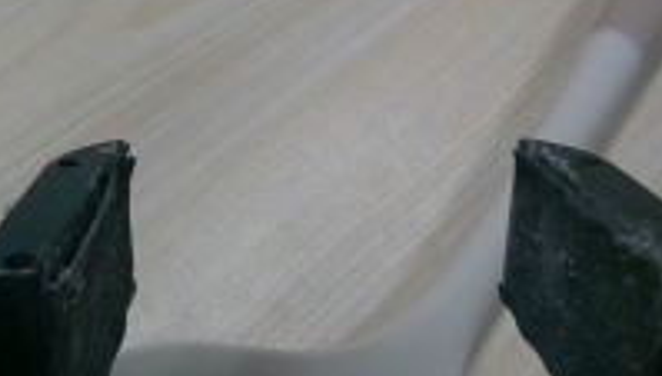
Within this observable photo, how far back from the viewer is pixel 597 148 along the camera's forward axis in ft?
0.672

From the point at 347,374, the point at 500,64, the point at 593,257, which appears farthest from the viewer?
the point at 500,64

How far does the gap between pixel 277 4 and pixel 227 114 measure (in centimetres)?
4.5

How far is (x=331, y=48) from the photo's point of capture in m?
0.212

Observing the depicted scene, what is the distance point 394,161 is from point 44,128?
93 mm

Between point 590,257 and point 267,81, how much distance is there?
0.432ft

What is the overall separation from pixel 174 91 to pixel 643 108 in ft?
0.441

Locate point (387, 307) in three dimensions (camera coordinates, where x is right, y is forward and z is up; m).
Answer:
(0.013, 0.172, -0.028)

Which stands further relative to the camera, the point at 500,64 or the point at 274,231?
the point at 500,64

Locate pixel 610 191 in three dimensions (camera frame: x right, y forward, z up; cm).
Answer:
(3.2, 8.8, 0.0)

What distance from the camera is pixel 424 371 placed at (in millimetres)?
165

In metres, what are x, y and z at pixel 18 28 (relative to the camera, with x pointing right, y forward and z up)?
(-0.091, 0.199, 0.046)

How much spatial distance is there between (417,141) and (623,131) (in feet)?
0.197

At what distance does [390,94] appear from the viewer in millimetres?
205

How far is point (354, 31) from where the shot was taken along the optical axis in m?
0.216

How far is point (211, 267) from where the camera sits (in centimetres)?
17.0

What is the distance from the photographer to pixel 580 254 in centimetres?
8.7

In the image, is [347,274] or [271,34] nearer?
[347,274]

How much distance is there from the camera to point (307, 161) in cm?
19.0

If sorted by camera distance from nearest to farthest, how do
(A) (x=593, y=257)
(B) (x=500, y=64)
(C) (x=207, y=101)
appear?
(A) (x=593, y=257)
(C) (x=207, y=101)
(B) (x=500, y=64)

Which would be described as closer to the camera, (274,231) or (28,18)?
(274,231)

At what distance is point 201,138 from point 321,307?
0.055 meters

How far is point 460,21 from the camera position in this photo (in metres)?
0.225
